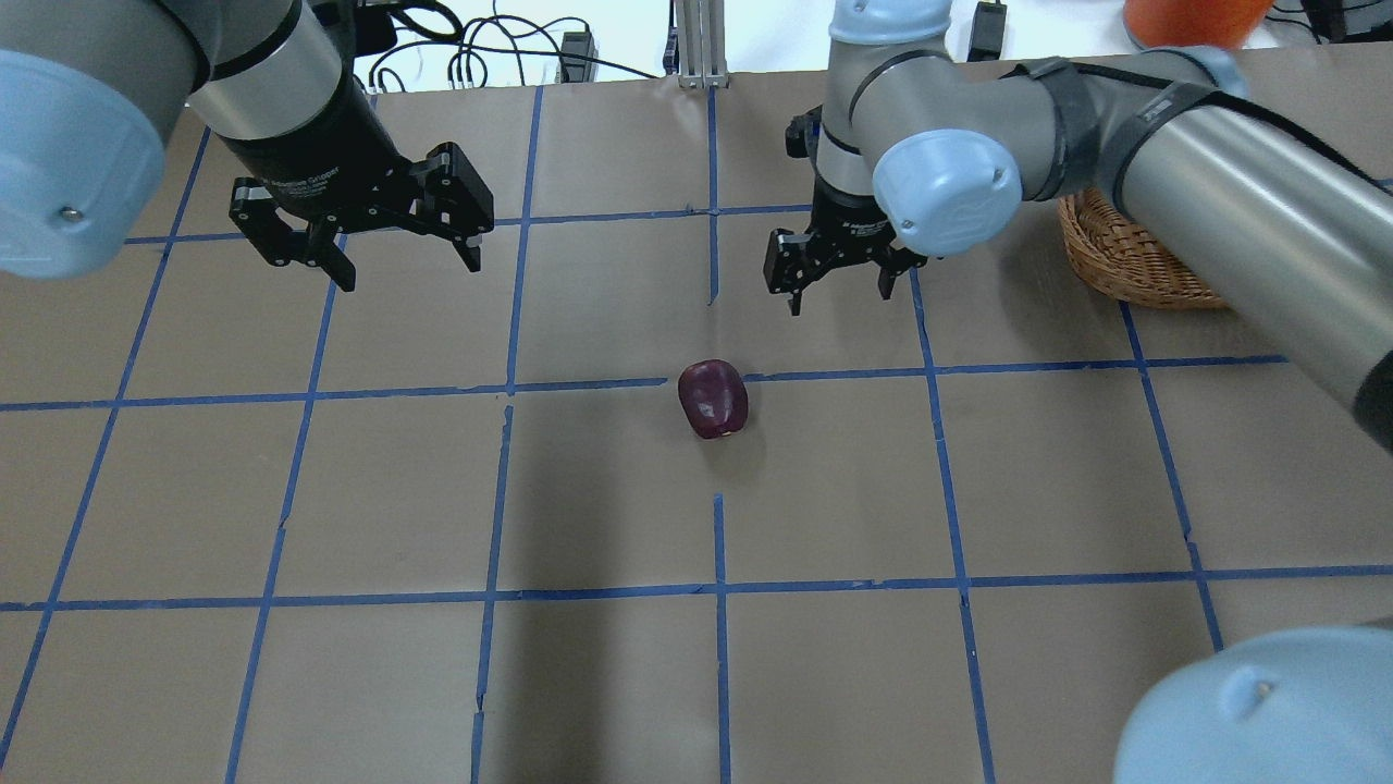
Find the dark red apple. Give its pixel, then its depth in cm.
(712, 393), 80.2 cm
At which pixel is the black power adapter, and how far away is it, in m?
(986, 41), 1.153 m
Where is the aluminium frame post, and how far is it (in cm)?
(702, 43), 99.5 cm
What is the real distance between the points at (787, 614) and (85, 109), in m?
0.68
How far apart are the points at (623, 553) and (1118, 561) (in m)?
0.51
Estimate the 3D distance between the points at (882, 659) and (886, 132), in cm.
51.4
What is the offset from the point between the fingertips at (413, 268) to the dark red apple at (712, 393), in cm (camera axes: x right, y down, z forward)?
22.0, 9.1, 25.4
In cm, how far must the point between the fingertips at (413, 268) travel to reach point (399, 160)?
11.3
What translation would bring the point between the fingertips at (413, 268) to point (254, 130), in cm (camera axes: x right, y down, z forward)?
-1.1, -3.9, -17.6
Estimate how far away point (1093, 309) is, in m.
0.90
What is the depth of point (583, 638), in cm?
77.1
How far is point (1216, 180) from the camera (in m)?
0.38
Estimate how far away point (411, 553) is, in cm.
82.1
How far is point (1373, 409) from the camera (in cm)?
30.8
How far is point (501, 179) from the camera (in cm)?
102.6
